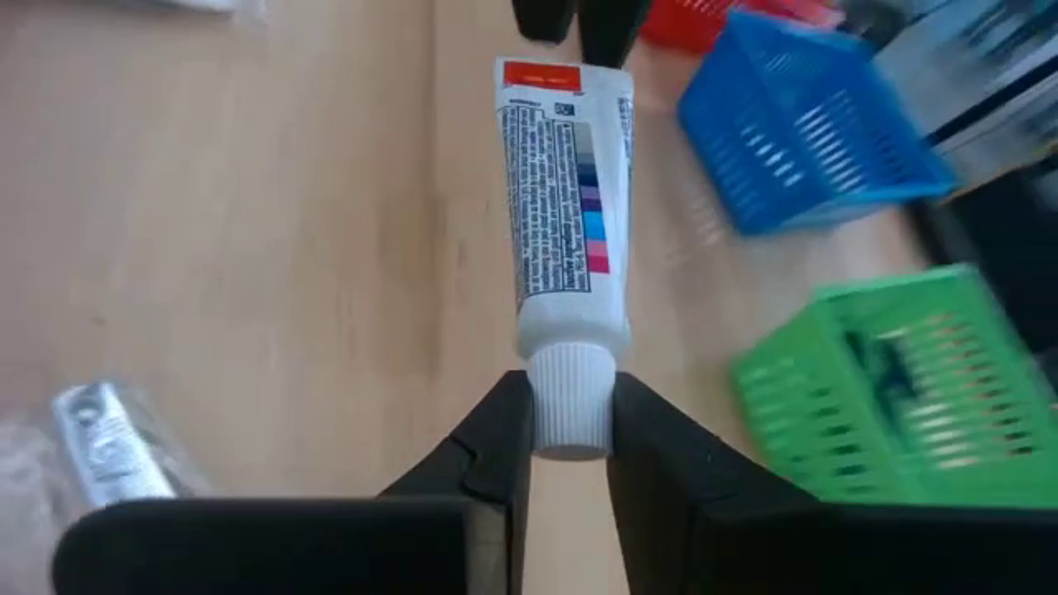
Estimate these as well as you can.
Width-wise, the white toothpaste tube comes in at 2 centimeters.
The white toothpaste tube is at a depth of 11 centimeters.
